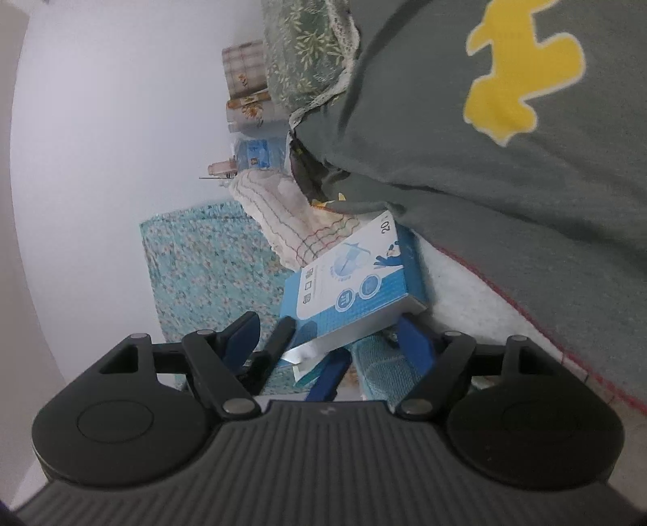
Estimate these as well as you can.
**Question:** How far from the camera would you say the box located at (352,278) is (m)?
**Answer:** 0.150

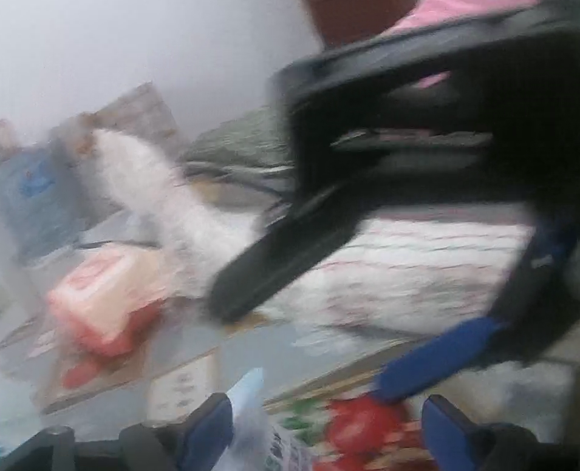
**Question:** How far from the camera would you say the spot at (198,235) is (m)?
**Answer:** 0.397

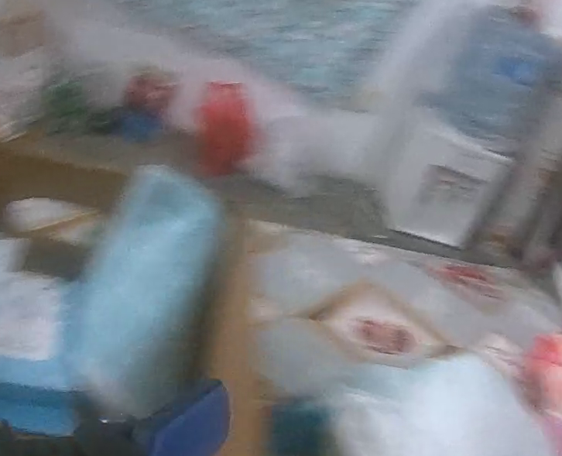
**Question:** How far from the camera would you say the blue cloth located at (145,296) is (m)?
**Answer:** 0.378

